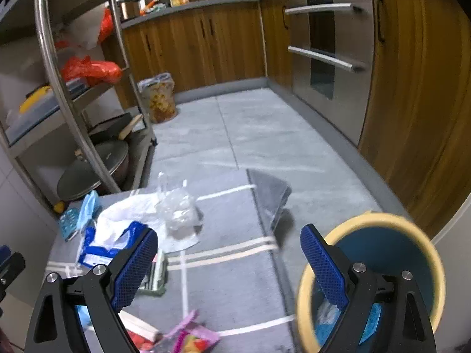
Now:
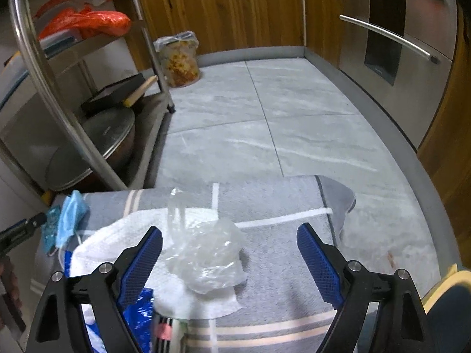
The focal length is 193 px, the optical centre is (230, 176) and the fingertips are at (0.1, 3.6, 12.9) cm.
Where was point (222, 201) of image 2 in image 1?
[188, 188]
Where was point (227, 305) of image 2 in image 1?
[191, 240]
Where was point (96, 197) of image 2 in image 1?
[106, 197]
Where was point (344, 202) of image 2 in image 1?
[276, 187]
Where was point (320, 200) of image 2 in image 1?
[247, 181]
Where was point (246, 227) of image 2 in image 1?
[202, 199]
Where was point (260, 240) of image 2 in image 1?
[210, 204]
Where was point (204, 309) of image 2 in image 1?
[177, 244]
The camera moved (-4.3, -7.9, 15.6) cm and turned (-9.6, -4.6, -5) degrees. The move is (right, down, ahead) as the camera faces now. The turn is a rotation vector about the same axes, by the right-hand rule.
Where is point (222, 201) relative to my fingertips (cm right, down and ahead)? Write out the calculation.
Match in image 1: (188, 188)
Lens distortion: small
Without the rotation = (188, 188) rotated by (9.6, 4.6, 5) degrees = (204, 153)
Parallax in y = 153 - 201 = -48 px
Pixels from centre = 153 - 176 = -23 px
Depth = (focal length · move down - pixels from centre · move ahead) / parallax = (193 · (-7.9) - (-23) · 15.6) / (-48) = (-1524.7 - (-358.8)) / (-48) = -1165.9 / (-48) = 24.3 cm
Right of the camera = (x - centre x) · depth / focal length = (222 - 230) · 24.3 / 193 = -1.0 cm
Down from the camera = (y - centre y) · depth / focal length = (201 - 176) · 24.3 / 193 = 3.1 cm
From the fingertips = (right, down, depth) - fingertips = (-1.0, 3.1, 24.3) - (0.1, 3.6, 12.9) = (-1.1, -0.5, 11.4) cm
Would closing now pinch that exact spot? no
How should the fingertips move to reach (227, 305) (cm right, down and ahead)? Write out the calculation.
Match in image 1: (191, 240)
Lens distortion: too large to triangulate
Depth by eye ≈ 15.9 cm
Right of the camera ≈ -0.3 cm
Down from the camera ≈ 12.7 cm
From the fingertips = (right, down, depth) - fingertips = (-0.3, 12.7, 15.9) - (0.1, 3.6, 12.9) = (-0.4, 9.1, 3.0) cm
Would closing now pinch that exact spot? no
